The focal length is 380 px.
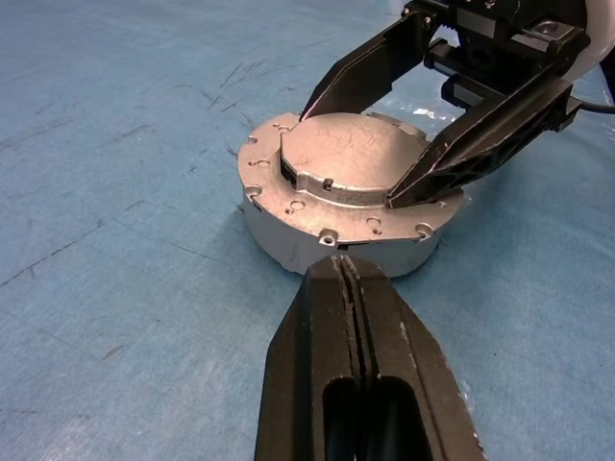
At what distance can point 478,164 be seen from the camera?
137 millimetres

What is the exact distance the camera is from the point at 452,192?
0.150 metres

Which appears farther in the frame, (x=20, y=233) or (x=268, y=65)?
(x=268, y=65)

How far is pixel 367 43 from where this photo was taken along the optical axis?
17.0 cm

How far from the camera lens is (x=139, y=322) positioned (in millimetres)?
141

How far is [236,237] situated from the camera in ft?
0.570

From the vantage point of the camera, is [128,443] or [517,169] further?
[517,169]

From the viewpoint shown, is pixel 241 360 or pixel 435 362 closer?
pixel 435 362

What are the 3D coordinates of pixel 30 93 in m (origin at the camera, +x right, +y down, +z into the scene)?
(-0.179, -0.092, 0.242)

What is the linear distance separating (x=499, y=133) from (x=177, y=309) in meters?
0.135

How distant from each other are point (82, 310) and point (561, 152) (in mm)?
290

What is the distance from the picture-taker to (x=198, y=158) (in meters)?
0.211

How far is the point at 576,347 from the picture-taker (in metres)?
0.146

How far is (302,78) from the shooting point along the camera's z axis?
290 millimetres

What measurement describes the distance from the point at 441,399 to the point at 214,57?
31.1 cm

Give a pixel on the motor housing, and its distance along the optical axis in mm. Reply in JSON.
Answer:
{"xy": [287, 230], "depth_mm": 138}

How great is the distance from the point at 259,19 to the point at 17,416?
1.221ft

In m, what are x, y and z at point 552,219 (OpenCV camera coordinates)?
(0.132, -0.008, 0.202)
